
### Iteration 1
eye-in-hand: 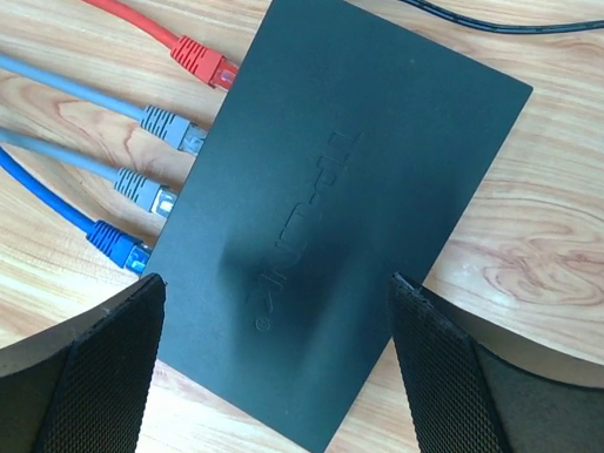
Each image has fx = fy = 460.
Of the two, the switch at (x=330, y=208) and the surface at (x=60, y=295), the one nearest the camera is the switch at (x=330, y=208).
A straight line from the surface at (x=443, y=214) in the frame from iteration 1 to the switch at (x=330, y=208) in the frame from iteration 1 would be 1.6 inches long.
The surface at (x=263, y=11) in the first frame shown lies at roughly 7.7 inches from the camera.

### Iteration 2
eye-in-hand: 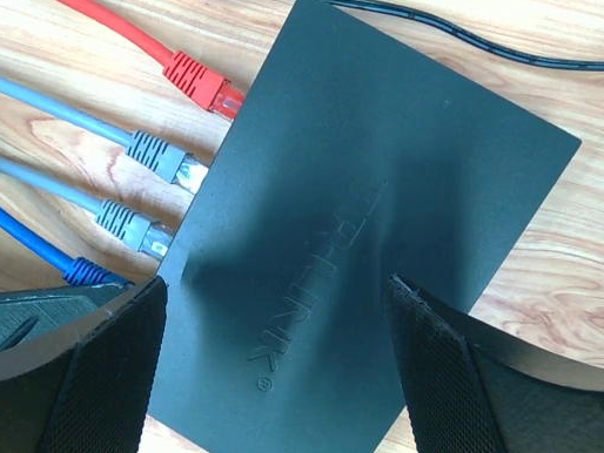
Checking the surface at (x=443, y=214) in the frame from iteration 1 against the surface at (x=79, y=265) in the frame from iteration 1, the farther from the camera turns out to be the surface at (x=79, y=265) in the frame from iteration 1.
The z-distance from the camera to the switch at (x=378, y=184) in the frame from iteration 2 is 5.8 inches.
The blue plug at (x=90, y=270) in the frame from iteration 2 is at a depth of 6.9 inches.
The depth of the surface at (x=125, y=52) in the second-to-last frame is 8.1 inches.
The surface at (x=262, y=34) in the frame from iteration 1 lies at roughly 6.7 inches from the camera.
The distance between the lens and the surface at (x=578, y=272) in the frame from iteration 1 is 7.2 inches.
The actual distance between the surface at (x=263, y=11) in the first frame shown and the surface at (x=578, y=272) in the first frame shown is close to 6.6 inches.
